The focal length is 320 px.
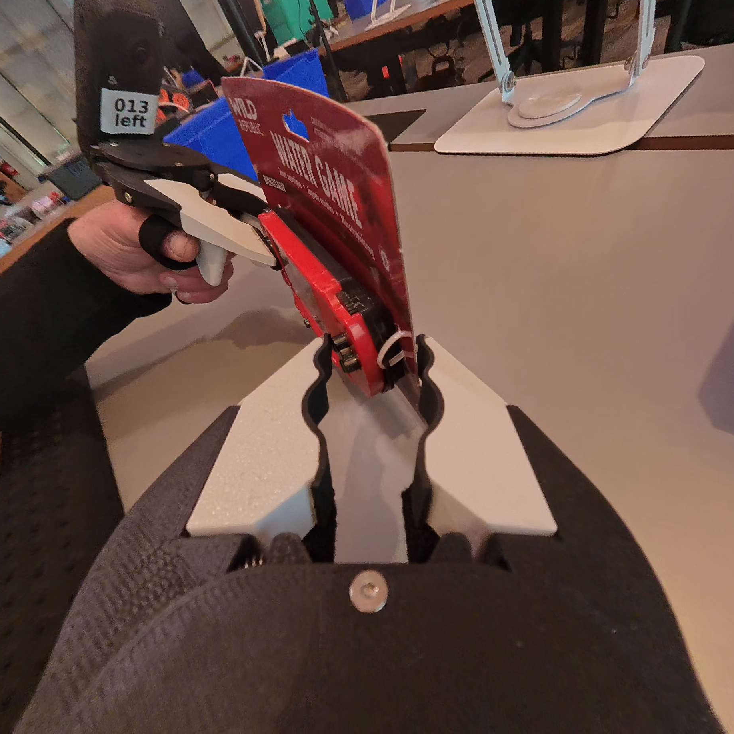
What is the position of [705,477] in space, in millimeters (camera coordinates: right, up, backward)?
(150, -49, -139)

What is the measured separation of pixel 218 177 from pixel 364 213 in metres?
0.205

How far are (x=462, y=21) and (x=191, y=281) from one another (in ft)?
6.223

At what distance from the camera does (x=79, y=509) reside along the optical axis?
25.4 cm

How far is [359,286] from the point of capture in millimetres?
148

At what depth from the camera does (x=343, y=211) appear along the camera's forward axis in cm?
13.5

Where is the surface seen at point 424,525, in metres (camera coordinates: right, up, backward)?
(0.031, -0.085, -0.172)

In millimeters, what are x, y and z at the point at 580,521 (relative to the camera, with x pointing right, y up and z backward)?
(42, -31, -63)

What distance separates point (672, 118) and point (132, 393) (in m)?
0.586

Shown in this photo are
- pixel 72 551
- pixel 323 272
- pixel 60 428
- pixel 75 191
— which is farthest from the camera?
pixel 75 191

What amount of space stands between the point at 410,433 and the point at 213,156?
59.4 cm

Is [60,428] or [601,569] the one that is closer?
[601,569]

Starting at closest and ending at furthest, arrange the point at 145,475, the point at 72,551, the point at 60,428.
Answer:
the point at 72,551 < the point at 145,475 < the point at 60,428

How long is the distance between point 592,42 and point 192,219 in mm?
2070

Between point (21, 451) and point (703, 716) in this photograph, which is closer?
point (703, 716)

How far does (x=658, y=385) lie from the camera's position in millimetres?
167

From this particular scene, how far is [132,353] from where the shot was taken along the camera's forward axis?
16.30 inches

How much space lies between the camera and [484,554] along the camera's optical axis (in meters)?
0.065

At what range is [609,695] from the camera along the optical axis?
3.9 cm

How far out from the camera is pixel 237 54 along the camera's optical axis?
4869 mm

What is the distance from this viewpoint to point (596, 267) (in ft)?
0.729

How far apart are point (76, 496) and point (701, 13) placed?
162.5 cm

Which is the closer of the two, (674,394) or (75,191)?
(674,394)
